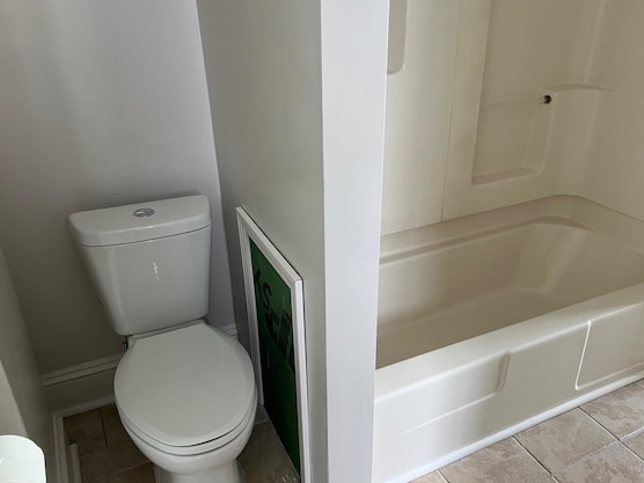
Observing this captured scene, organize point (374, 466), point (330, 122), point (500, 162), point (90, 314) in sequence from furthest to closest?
point (500, 162), point (90, 314), point (374, 466), point (330, 122)

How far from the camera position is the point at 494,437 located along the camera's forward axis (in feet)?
6.06

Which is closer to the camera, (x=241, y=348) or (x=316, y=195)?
(x=316, y=195)

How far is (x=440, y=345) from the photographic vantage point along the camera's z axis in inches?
88.9

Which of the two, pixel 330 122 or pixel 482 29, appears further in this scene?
pixel 482 29

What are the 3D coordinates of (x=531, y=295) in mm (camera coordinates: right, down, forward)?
(957, 249, 2492)

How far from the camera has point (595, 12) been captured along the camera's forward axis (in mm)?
2219

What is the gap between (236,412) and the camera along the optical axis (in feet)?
4.71

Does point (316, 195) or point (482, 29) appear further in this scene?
point (482, 29)

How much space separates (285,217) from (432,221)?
41.7 inches

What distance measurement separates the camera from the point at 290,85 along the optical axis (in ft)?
3.76

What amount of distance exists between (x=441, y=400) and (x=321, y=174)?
901 millimetres

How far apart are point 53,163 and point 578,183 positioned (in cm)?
212

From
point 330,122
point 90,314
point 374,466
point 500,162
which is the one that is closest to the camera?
point 330,122

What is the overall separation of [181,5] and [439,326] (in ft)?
5.11

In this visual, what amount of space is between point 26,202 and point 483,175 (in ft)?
5.73

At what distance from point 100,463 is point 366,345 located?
1.10 meters

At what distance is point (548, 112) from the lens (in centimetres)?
235

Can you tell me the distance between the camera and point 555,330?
176 cm

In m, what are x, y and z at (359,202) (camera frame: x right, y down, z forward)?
(0.08, -0.08, 1.15)

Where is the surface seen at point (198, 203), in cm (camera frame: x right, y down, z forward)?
(-40, -12, 177)

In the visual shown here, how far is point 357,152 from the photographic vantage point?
1.09 metres
